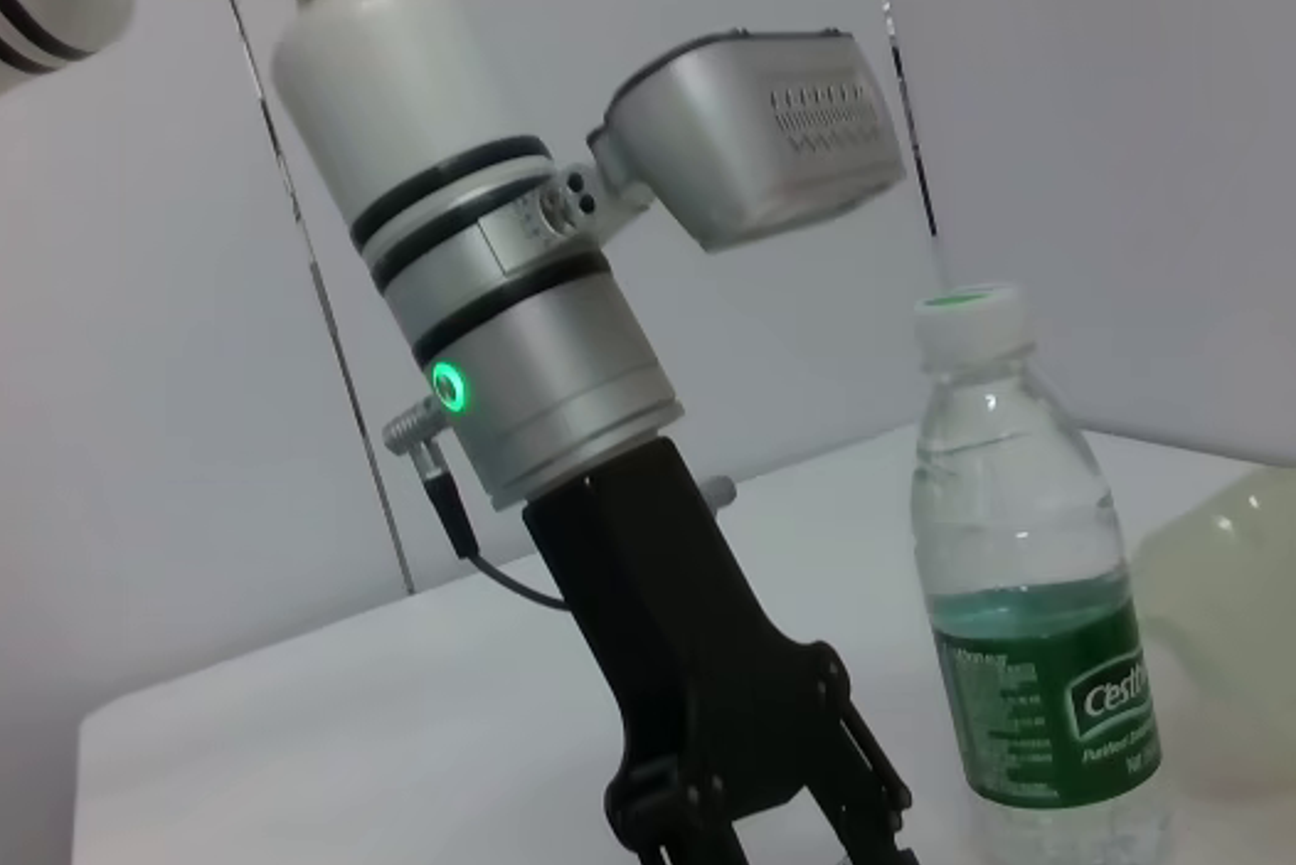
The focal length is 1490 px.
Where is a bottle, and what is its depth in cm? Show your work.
Position in the image: (1013, 506)
Edge pixels: (929, 610), (1124, 567)
Size in pixels = sqrt((1124 - 929)**2 + (610 - 567)**2) = 200 px
Physical size ~ 5.7 cm
Distance from the camera = focal length * physical size / size in pixels = 1490 * 5.7 / 200 = 42.5 cm
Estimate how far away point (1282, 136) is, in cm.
69.1
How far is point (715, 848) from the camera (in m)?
0.354
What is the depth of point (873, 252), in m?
0.993
